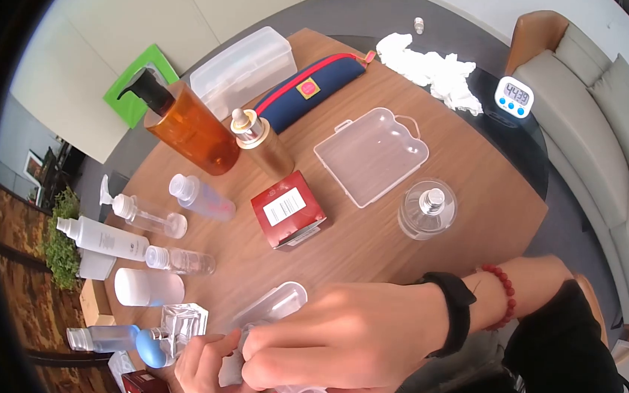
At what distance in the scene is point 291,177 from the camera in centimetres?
23.7

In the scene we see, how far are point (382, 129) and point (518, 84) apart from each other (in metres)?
0.255

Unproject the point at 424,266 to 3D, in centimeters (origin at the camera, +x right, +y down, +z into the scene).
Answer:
(11.7, 7.6, 21.8)

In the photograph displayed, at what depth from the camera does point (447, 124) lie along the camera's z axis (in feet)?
0.859

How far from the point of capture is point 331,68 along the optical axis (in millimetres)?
297

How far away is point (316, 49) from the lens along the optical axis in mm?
372

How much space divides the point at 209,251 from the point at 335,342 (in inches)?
9.83

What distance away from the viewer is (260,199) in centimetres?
23.5

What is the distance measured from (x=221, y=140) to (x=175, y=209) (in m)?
0.140

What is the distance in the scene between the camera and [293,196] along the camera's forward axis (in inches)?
8.89

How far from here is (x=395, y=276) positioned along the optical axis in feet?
0.727

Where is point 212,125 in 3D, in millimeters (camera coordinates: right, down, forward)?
(-129, -89, 258)

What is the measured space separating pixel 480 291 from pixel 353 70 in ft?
1.089

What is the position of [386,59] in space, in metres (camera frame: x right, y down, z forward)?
(0.111, -0.225, 0.314)

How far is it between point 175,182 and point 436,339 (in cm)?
26.4

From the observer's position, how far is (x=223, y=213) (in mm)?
297

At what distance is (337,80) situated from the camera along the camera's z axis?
1.006 ft
